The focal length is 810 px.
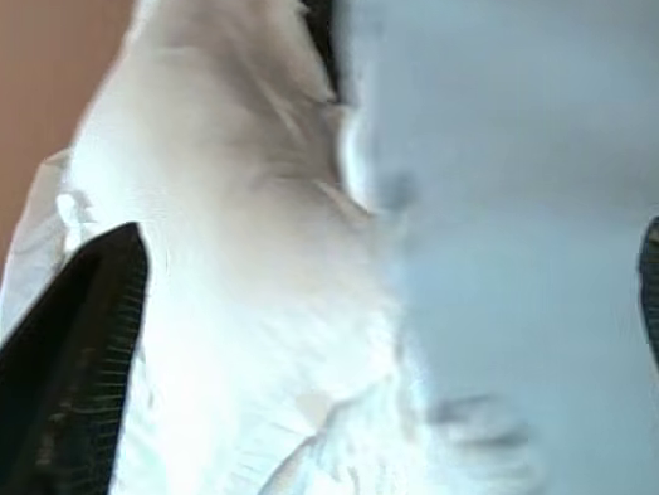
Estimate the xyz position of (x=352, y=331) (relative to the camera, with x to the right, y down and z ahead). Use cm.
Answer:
(2.2, 8.5, 81.8)

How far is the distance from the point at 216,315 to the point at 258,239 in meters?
0.094

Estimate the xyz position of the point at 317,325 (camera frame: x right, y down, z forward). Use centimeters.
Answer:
(-1.3, 8.0, 83.0)

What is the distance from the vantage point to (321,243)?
2.809ft

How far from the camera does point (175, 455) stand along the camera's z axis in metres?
0.940

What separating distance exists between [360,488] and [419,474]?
3.98 inches

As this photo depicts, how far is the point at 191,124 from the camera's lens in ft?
3.424

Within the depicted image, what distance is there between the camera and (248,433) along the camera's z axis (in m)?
0.888

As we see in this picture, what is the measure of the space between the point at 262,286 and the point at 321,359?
102 millimetres

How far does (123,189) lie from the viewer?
3.706ft

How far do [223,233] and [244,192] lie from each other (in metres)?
0.053

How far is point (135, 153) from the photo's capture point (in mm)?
1115

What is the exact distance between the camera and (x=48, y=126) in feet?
8.372

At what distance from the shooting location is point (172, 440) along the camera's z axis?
3.083ft

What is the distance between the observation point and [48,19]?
2.356m

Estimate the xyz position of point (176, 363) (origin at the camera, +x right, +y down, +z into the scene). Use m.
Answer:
(-0.174, 0.132, 0.921)
